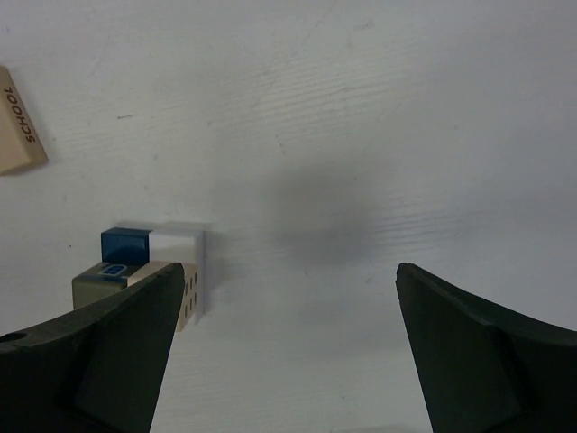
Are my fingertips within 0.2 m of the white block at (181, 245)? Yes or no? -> Yes.
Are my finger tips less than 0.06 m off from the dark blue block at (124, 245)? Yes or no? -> No.
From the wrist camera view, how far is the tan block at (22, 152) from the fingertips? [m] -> Around 0.175 m, I'd say.
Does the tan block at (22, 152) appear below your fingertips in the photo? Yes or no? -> No.
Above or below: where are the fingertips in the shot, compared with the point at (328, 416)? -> The fingertips appear above the point at (328, 416) in the shot.
